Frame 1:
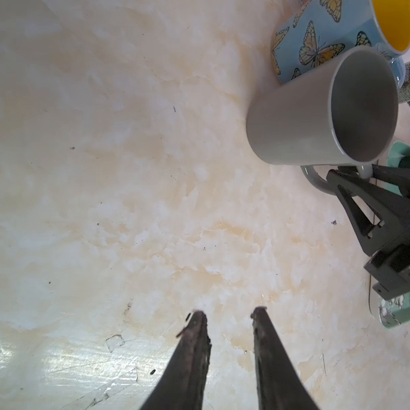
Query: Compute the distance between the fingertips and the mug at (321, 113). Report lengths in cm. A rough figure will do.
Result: Looks like 15 centimeters.
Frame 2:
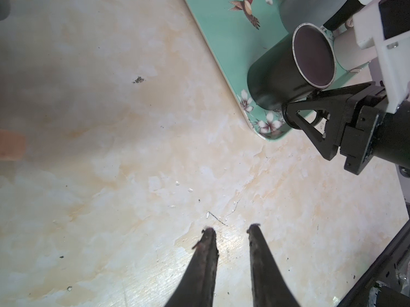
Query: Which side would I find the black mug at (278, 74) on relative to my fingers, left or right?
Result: For the black mug at (278, 74), it's right.
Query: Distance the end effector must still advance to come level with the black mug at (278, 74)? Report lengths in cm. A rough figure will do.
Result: Roughly 19 centimeters ahead of the tips.
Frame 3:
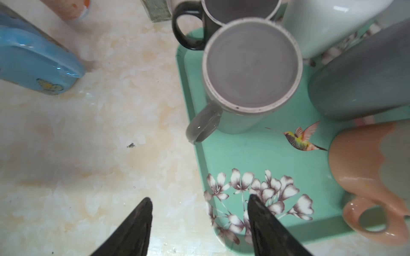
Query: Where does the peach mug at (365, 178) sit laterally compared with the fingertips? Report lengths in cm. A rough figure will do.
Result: Best guess: 18 centimeters right.
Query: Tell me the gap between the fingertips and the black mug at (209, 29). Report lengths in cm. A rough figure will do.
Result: My estimate: 16 centimeters.
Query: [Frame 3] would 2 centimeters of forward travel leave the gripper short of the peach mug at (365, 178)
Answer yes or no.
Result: Yes
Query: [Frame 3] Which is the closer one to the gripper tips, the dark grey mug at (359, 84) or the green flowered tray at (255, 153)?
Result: That's the green flowered tray.
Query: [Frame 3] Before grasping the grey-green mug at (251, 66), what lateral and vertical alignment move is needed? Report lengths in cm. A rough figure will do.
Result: Move 4 centimeters right and 7 centimeters up to align with the grey-green mug at (251, 66).
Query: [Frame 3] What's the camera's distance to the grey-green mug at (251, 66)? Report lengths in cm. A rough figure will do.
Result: Looks like 11 centimeters.
